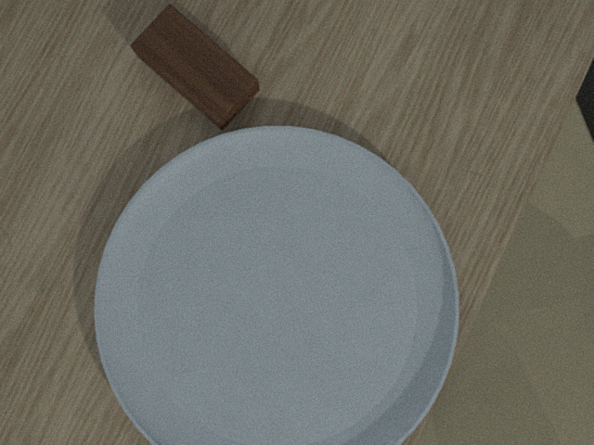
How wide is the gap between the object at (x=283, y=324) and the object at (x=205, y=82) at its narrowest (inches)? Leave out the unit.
0.2
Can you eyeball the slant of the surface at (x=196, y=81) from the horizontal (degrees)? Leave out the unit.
0
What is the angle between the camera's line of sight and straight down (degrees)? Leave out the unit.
5
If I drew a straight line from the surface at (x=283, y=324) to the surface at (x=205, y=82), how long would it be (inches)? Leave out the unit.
4.8
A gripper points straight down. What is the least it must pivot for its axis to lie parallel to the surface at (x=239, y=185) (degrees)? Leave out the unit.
90
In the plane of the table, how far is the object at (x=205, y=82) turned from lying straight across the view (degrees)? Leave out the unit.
41
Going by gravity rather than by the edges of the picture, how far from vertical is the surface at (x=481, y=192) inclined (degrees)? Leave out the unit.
90
